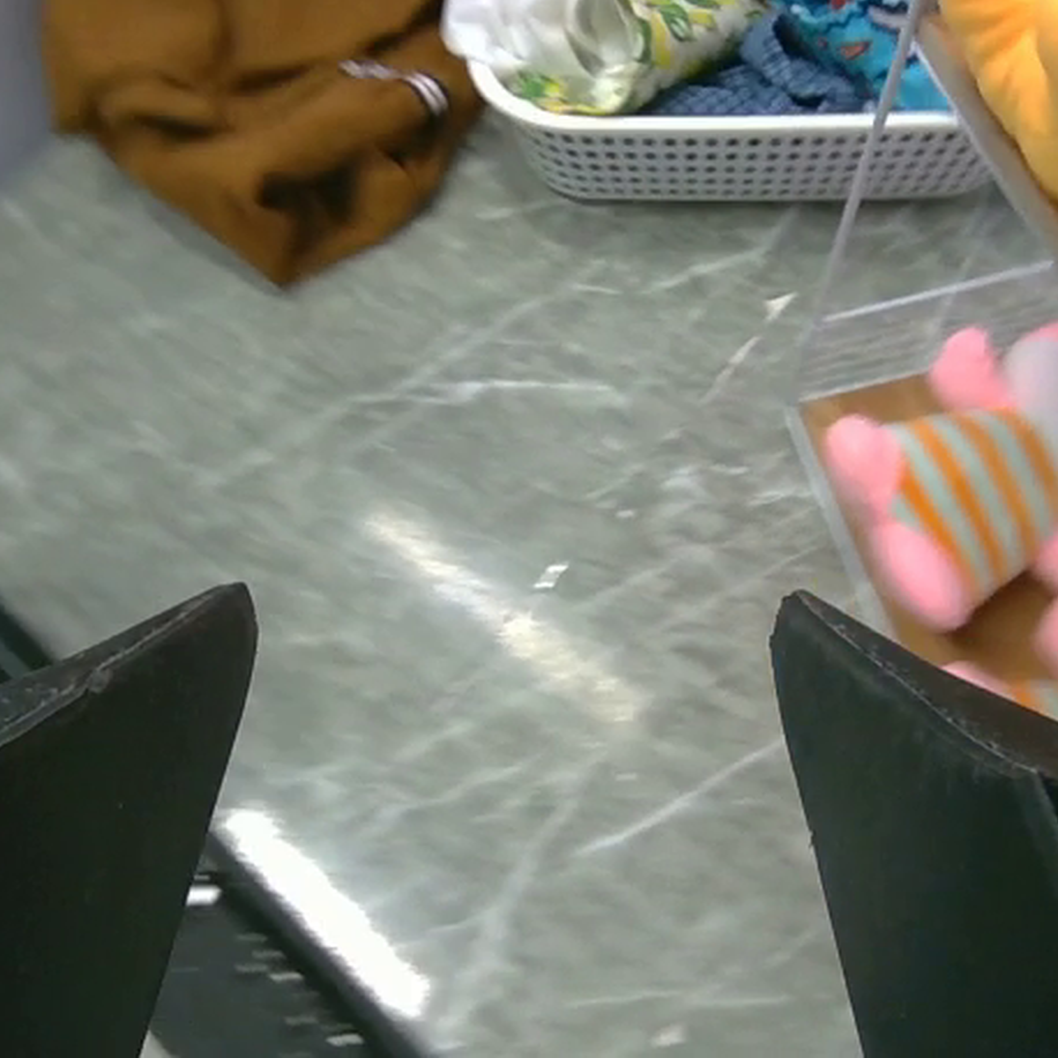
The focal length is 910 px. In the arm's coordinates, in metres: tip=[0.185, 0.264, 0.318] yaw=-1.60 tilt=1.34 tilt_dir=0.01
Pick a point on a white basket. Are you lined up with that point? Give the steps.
White basket: pixel (585, 158)
Going straight down, the gripper lands at: (633, 828)
Error right in the picture ~ -0.010 m
Error up in the picture ~ 0.364 m
Picture right, in the arm's axes = (cos(yaw), sin(yaw)) = (cos(-1.60), sin(-1.60)) = (-0.029, -1.000)
Picture up, in the arm's axes = (-sin(yaw), cos(yaw)) = (1.000, -0.029)
Move = error right * picture right + error up * picture up = -0.010 * (-0.029, -1.000) + 0.364 * (1.000, -0.029) = (0.364, -0.001) m
Goal = tip + move = (0.185, 0.264) + (0.364, -0.001) = (0.549, 0.263) m
Distance to move = sqrt(0.364**2 + (-0.001)**2) = 0.364 m
Lined up (within 0.02 m)? 0.364 >= 0.02, so no
